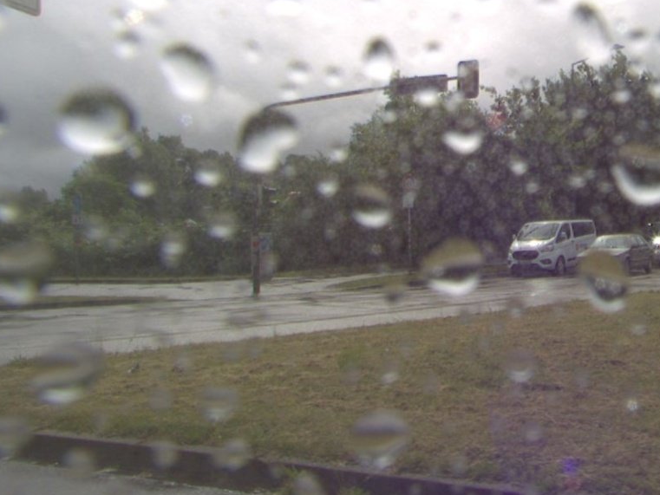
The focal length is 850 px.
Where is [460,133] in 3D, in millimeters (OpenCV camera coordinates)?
(5614, -4695, 36141)

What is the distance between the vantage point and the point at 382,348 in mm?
9964

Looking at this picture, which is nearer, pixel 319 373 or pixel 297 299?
pixel 319 373

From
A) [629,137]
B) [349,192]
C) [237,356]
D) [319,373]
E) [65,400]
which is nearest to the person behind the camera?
[65,400]

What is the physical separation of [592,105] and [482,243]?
9.30 meters

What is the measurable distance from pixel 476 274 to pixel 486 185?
26.6 ft

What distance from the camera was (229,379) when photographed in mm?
8142

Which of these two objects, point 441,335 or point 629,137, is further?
point 629,137

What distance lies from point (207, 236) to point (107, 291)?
26.6 feet

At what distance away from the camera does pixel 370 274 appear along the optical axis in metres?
32.4

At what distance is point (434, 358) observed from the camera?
8.77m

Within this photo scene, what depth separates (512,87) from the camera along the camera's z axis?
37866mm

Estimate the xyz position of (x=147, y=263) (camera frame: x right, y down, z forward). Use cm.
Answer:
(-674, 55, 3514)

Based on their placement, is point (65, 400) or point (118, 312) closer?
point (65, 400)

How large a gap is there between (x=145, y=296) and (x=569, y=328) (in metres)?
15.8

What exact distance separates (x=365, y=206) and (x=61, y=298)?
17983 millimetres

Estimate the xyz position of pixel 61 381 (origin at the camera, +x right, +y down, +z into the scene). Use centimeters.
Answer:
(-233, 116, 843)

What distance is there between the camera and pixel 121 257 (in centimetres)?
3554

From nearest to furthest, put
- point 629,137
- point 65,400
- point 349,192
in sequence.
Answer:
point 65,400 < point 349,192 < point 629,137

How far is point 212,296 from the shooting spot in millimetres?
25144

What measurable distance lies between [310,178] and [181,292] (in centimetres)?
1098

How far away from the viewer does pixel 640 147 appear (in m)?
45.3

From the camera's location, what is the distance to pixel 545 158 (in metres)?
37.1
